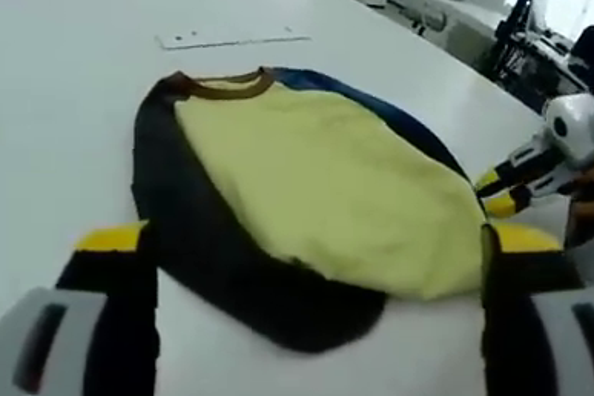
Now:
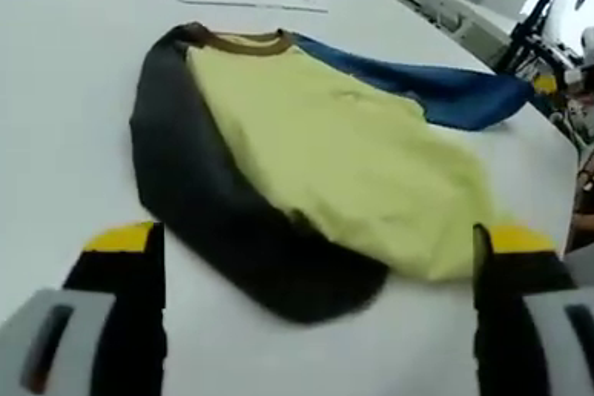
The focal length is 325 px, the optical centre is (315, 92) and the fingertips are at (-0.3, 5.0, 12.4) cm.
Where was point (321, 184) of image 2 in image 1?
[315, 226]
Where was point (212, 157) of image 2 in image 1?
[208, 209]
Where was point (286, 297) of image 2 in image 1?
[291, 332]
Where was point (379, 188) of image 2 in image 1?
[371, 219]
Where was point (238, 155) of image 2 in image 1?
[233, 206]
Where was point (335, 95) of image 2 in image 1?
[319, 130]
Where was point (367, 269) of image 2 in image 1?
[366, 300]
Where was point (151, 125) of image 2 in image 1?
[149, 186]
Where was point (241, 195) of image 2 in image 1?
[241, 247]
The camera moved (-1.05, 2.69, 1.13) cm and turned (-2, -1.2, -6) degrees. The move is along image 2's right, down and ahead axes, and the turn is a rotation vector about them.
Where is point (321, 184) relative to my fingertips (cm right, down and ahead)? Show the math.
Match in image 1: (315, 226)
Lens distortion: too large to triangulate
Depth by eye ≈ 21.2 cm
Right of the camera ≈ 0.4 cm
Down from the camera ≈ 6.2 cm
Offset = (right, down, depth) - fingertips = (0.4, 6.2, 21.2) - (-0.3, 5.0, 12.4) = (0.7, 1.2, 8.8) cm
Is that point where the fingertips would close? no
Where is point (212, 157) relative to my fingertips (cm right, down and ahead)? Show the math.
Match in image 1: (208, 209)
Lens distortion: too large to triangulate
Depth by eye ≈ 19.5 cm
Right of the camera ≈ -6.5 cm
Down from the camera ≈ 4.1 cm
Offset = (right, down, depth) - fingertips = (-6.5, 4.1, 19.5) - (-0.3, 5.0, 12.4) = (-6.2, -0.9, 7.1) cm
Is that point where the fingertips would close? no
